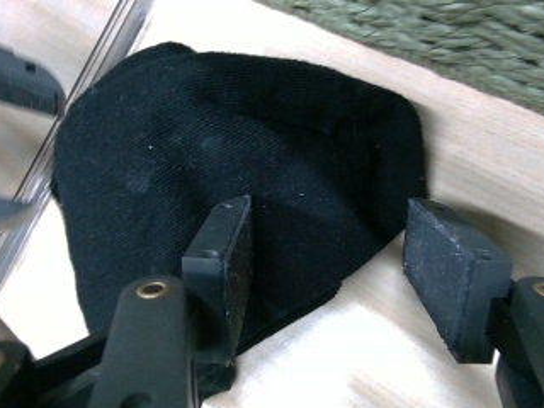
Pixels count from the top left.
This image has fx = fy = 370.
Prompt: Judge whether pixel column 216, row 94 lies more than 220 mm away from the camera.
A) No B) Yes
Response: A

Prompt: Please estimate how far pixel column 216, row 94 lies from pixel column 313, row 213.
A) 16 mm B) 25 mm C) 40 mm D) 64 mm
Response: C

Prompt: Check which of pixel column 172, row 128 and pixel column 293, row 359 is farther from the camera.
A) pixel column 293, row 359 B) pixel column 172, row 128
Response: A

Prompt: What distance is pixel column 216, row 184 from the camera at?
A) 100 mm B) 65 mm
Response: A

